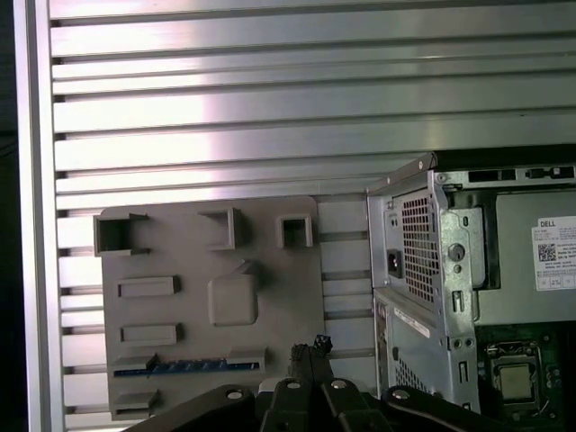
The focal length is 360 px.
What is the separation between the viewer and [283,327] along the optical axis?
1.163ft

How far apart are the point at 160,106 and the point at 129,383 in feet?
0.920

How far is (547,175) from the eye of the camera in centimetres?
19.8

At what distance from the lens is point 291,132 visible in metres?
0.365

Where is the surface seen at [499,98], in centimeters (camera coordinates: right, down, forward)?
(22.2, -12.7, 36.8)

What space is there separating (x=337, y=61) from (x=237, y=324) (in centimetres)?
28.6

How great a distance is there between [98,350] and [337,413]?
34.2 centimetres

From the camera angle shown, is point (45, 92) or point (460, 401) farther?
point (45, 92)

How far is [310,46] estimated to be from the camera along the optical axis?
36.8 centimetres

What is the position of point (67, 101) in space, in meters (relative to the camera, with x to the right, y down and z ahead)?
(-0.227, -0.124, 0.367)

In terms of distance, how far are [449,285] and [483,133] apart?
24.4 cm

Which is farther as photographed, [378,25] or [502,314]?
[378,25]

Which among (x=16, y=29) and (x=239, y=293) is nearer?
(x=239, y=293)

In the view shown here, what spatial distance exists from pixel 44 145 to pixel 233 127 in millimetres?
196

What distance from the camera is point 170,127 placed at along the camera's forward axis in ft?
1.199

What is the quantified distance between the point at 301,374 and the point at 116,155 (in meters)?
0.320

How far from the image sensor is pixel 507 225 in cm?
20.6

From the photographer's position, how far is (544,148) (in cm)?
19.8

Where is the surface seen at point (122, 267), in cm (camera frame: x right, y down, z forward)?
(-16.3, 4.7, 35.4)

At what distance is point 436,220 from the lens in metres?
0.196

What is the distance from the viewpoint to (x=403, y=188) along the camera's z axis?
0.902 feet
